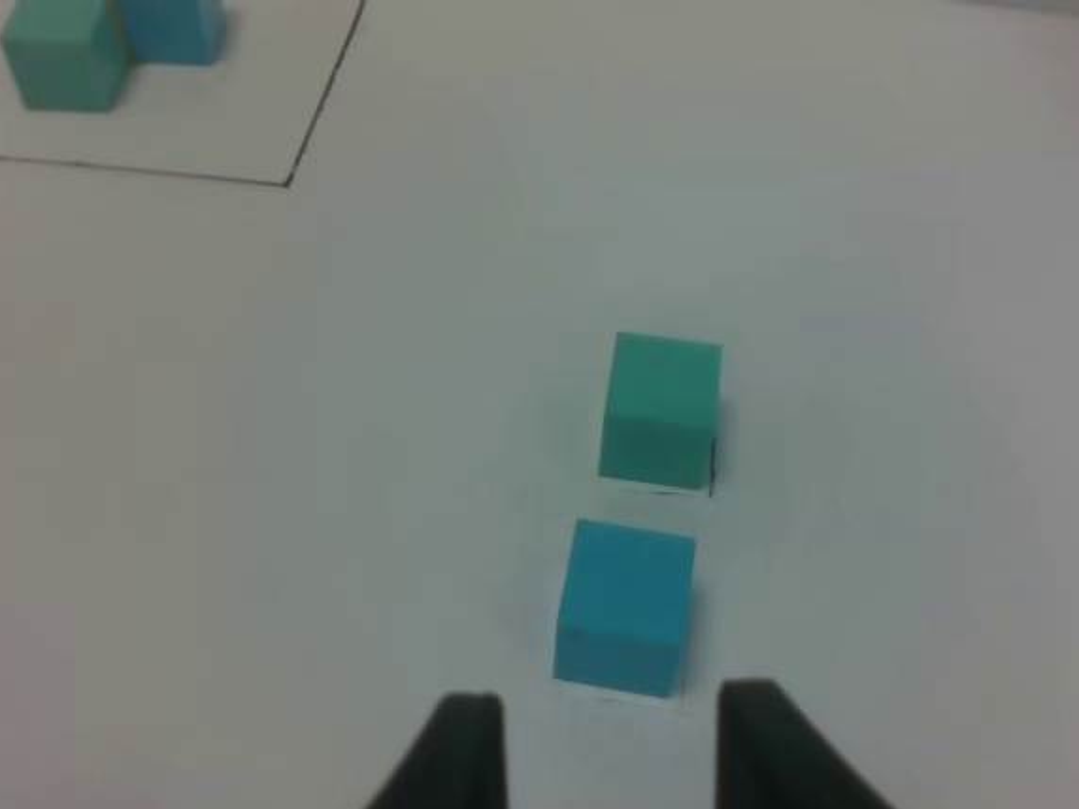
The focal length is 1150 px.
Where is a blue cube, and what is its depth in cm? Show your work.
Location: (623, 608)
Endpoints: (613, 689), (639, 528)
Apparent size = √((639 - 613)² + (689 - 528)²) = 163 px
Physical size ≈ 5.5 cm
Depth = focal length × physical size / apparent size = 1150 × 5.5 / 163 = 38.8 cm
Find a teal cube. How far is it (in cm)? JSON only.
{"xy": [661, 408], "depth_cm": 41.4}
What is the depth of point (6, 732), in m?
0.37
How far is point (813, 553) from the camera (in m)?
0.43
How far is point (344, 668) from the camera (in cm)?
39.0
